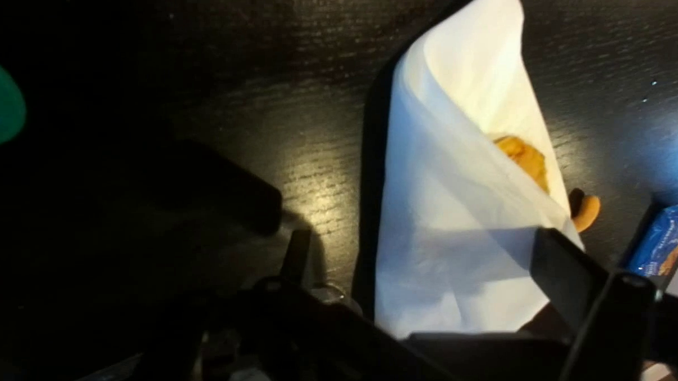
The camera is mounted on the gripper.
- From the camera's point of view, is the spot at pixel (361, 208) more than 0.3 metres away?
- No.
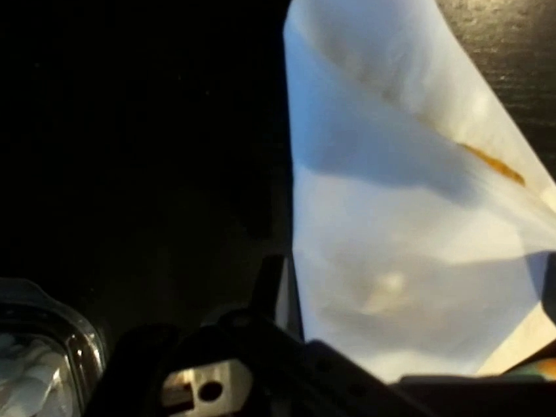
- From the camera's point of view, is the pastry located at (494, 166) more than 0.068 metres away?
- Yes.
